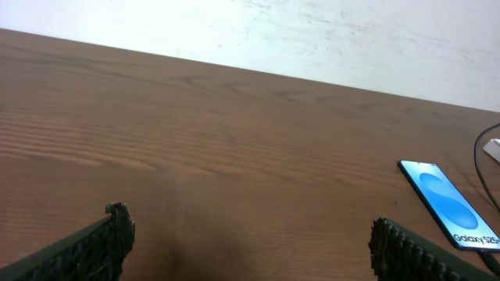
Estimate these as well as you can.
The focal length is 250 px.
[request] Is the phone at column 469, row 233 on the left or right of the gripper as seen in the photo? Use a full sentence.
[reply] The side of the gripper that the phone at column 469, row 233 is on is the right.
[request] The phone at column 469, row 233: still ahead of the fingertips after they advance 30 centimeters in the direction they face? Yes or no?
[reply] no
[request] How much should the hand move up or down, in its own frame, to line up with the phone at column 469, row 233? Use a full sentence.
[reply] In tool coordinates, the vertical delta from the gripper's pointing axis to the phone at column 469, row 233 is 18.1 centimeters down.
